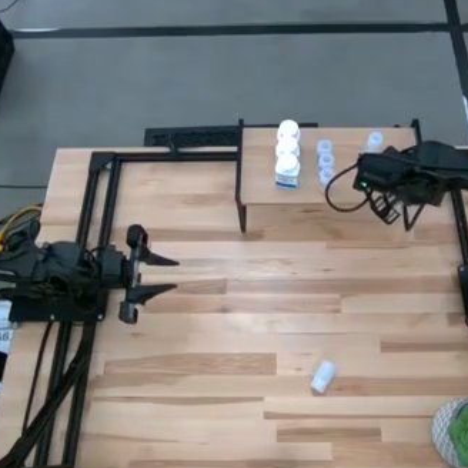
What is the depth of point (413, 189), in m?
0.718
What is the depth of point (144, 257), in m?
0.862
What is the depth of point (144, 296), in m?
0.869
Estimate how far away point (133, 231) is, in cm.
87.3
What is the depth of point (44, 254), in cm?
78.4
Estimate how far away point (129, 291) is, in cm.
83.8
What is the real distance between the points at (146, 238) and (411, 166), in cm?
53.8
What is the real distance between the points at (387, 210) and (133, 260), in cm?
50.0
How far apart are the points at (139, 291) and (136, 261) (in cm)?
7.0
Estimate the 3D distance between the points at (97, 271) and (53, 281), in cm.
7.8
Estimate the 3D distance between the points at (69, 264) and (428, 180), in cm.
60.8
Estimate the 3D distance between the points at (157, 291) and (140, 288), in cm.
3.6
